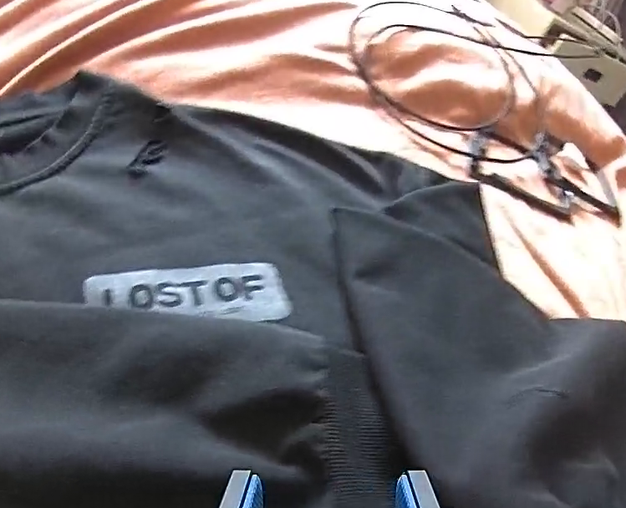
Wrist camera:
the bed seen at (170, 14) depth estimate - 0.382 m
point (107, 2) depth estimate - 0.356 m
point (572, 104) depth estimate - 0.512 m
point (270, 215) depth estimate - 0.297 m
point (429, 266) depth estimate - 0.269 m
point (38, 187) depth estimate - 0.261 m
